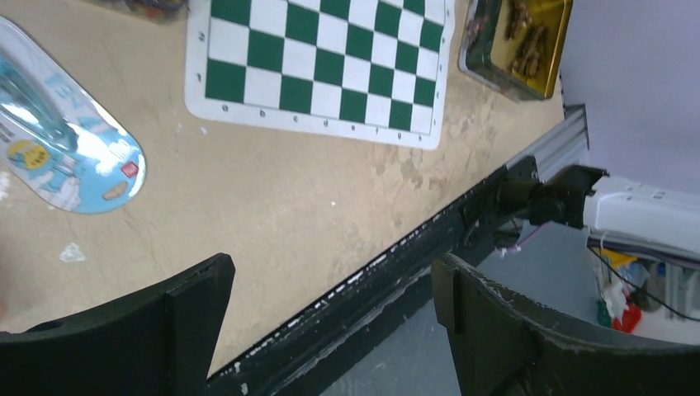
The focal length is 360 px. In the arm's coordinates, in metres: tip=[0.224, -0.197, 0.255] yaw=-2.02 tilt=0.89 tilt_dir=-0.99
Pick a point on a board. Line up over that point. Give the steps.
Board: pixel (317, 66)
Spot straight below the gripper: (212, 204)
Offset right in the image ≈ 0.114 m
Offset up in the image ≈ 0.149 m
Image right, in the arm's axes = (cos(yaw), sin(yaw)) = (cos(-2.02), sin(-2.02)) = (-0.434, -0.901)
Image up, in the arm's axes = (-sin(yaw), cos(yaw)) = (0.901, -0.434)
Move = offset right · image right + offset up · image up = 0.114 · (-0.434, -0.901) + 0.149 · (0.901, -0.434) = (0.085, -0.167) m
Target = tip + move = (0.224, -0.197) + (0.085, -0.167) = (0.309, -0.364) m
Distance to move = √(0.085² + (-0.167)²) = 0.187 m
Lined up to begin with (within 0.02 m)? 0.187 ≥ 0.02, so no
